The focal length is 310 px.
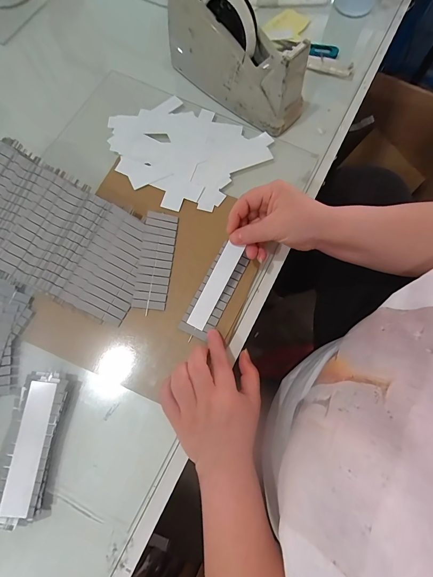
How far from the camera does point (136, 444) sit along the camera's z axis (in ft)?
1.092

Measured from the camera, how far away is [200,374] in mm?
304

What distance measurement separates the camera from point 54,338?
0.357 meters

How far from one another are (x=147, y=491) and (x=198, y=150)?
426 mm

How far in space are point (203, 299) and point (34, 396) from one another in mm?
207

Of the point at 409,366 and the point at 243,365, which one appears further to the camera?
the point at 243,365

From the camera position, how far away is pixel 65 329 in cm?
35.9

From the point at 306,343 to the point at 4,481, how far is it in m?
0.934

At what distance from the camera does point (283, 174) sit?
42.8cm

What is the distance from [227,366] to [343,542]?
6.56 inches

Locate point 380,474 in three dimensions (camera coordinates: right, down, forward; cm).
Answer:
(11.4, 12.9, 21.2)

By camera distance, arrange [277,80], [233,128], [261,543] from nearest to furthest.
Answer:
1. [261,543]
2. [277,80]
3. [233,128]

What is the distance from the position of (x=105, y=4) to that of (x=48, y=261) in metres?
0.539

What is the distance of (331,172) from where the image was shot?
1.539ft

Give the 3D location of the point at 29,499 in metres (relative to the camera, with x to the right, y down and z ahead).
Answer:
(-0.183, 0.206, 0.298)

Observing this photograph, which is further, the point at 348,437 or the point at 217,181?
the point at 217,181

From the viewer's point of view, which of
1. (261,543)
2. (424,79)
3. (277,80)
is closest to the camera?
(261,543)

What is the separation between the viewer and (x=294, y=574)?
0.736 feet

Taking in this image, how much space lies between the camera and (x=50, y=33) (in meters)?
0.552

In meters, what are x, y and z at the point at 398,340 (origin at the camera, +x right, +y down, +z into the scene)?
(0.161, 0.046, 0.270)

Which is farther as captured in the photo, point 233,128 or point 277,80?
point 233,128

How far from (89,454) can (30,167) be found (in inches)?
13.13

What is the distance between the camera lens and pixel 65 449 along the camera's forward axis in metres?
0.327
